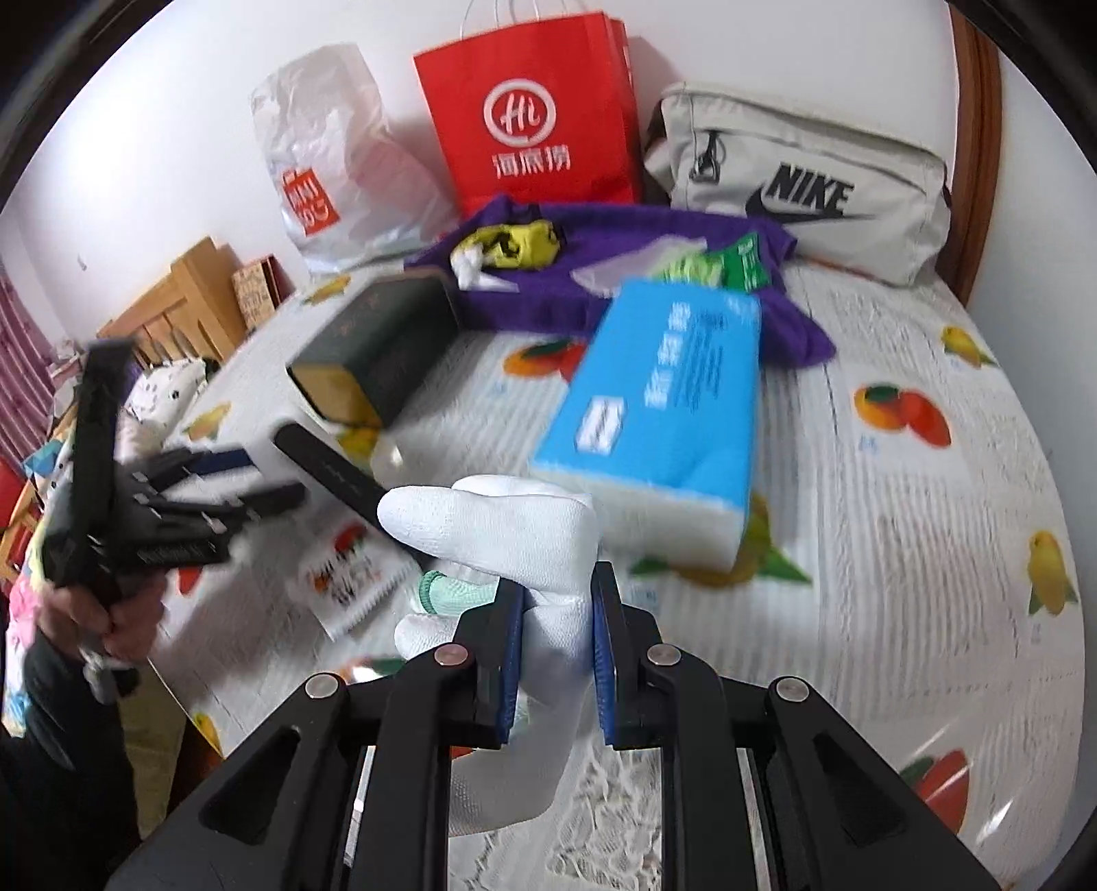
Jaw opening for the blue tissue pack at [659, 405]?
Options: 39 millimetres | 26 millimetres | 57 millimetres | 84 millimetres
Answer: 84 millimetres
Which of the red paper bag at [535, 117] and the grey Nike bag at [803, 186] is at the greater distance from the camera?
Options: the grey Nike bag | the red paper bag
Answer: the red paper bag
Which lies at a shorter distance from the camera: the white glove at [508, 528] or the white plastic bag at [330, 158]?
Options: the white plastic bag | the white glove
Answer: the white glove
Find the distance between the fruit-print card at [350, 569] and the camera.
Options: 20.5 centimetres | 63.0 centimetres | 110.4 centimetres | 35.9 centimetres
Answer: 20.5 centimetres
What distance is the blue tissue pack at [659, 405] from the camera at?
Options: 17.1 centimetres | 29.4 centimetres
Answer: 17.1 centimetres
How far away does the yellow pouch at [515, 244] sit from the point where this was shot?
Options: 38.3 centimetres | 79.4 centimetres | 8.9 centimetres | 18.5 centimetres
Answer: 38.3 centimetres
